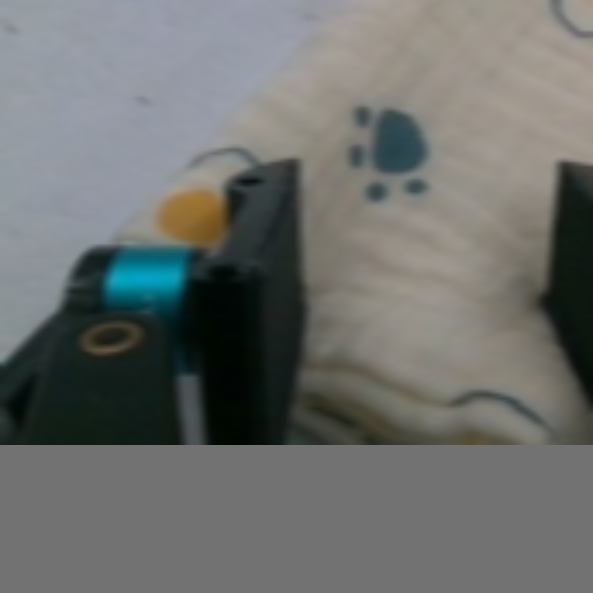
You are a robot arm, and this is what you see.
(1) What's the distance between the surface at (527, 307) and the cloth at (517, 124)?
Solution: ~3.5 cm
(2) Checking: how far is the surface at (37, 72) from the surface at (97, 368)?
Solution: ~8.8 cm
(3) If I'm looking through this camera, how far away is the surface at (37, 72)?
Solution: ~13.7 cm
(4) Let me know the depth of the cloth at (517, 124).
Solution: ~11.3 cm
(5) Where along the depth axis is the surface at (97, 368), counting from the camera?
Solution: ~6.6 cm
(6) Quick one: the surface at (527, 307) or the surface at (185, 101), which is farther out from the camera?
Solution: the surface at (185, 101)
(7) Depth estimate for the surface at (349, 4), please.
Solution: ~12.7 cm
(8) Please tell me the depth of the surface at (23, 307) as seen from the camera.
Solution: ~11.7 cm
